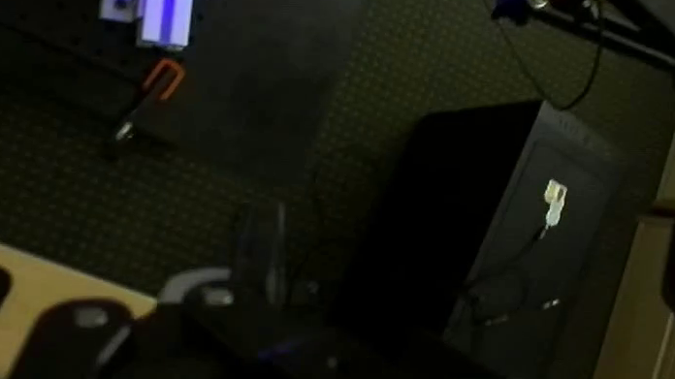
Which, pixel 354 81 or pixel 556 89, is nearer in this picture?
pixel 354 81

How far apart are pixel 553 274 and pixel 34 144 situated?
101.4 centimetres

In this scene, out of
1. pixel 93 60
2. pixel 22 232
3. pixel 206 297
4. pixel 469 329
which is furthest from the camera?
pixel 22 232

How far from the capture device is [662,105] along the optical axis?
1969 mm

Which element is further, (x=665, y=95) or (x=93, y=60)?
(x=665, y=95)

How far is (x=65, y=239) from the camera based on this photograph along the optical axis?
142.9 centimetres

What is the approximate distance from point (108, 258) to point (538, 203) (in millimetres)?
853

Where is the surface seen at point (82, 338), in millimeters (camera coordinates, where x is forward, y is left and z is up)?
(103, 36, -21)

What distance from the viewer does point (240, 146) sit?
2.542 ft

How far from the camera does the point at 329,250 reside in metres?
1.618

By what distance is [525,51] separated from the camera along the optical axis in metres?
1.791

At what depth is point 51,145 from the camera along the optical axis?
4.599 feet

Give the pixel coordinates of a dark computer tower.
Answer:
[545, 227]

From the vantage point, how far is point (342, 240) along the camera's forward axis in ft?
5.341

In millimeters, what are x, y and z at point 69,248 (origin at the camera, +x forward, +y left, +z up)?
(1434, 532, -116)

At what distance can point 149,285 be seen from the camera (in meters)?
1.494

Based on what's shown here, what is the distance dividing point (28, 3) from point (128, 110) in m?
0.139

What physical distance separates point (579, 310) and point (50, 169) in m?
1.306
